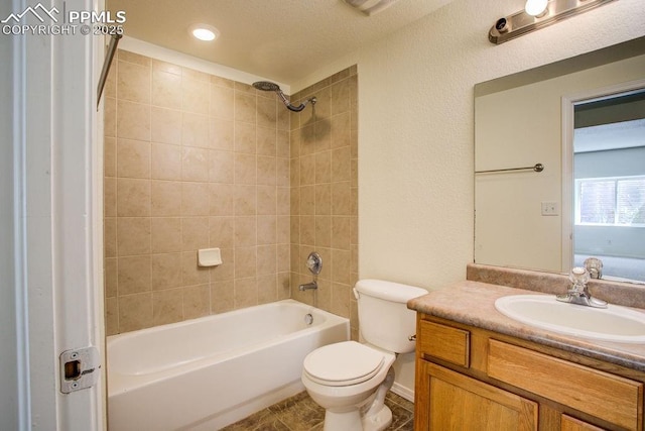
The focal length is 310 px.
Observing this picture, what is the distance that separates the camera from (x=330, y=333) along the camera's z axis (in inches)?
86.0

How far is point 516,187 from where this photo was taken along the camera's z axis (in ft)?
4.93

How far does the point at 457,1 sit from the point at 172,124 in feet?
6.34

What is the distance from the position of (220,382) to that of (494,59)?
222 centimetres

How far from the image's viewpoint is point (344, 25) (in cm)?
188

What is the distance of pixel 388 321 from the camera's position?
1.74 m

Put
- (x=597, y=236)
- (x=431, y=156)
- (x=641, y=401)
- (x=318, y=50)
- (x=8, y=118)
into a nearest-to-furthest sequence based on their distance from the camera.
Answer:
(x=8, y=118)
(x=641, y=401)
(x=597, y=236)
(x=431, y=156)
(x=318, y=50)

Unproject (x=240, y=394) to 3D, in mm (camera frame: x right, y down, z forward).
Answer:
(-470, 1021, 1756)

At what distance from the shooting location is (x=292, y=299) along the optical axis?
2824mm

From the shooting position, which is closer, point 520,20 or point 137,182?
point 520,20

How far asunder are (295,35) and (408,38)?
2.34ft

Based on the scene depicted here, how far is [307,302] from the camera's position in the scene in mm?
2656

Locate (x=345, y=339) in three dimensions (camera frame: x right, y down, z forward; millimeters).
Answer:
(169, 924, 2287)

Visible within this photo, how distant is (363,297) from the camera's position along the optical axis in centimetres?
187

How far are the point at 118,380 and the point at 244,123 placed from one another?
1.90 m

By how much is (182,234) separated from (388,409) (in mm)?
1779

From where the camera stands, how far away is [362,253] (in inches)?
86.0

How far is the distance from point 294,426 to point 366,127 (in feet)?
6.27

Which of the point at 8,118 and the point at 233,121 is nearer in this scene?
the point at 8,118

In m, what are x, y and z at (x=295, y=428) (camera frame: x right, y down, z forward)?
(-0.15, 1.20, 1.73)

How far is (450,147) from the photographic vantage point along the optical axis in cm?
169

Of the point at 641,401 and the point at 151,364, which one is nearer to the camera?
the point at 641,401

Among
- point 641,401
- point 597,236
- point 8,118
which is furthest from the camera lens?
point 597,236
